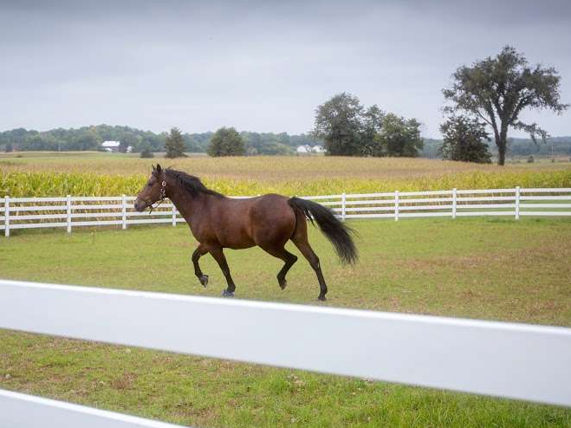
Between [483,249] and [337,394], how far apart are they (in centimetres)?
1228

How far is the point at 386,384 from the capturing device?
5349 mm

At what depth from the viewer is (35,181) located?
81.3 ft

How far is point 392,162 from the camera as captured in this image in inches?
2331

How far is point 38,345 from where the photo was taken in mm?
6822

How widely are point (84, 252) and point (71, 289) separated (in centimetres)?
1456

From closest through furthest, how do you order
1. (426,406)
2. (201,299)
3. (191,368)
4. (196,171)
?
1. (201,299)
2. (426,406)
3. (191,368)
4. (196,171)

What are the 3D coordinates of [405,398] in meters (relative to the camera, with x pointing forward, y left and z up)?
(4.80, -0.82, -1.27)

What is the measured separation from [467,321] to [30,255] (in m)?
15.0

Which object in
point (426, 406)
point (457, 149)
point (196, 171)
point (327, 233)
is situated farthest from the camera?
point (457, 149)

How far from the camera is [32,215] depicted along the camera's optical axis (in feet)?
71.2

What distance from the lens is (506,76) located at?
6694cm

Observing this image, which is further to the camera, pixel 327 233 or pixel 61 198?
pixel 61 198

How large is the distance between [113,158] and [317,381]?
1655 inches

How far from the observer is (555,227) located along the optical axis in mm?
22325

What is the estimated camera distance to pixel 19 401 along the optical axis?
1.84 metres

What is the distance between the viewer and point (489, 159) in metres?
64.8

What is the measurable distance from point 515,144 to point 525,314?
203 feet

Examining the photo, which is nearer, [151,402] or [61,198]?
[151,402]

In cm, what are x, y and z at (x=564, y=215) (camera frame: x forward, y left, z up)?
(2476, -958, -6)

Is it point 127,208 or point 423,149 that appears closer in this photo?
point 127,208

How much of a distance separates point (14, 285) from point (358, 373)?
104 cm

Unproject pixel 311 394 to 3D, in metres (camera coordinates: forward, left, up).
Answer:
(5.08, -0.19, -1.32)
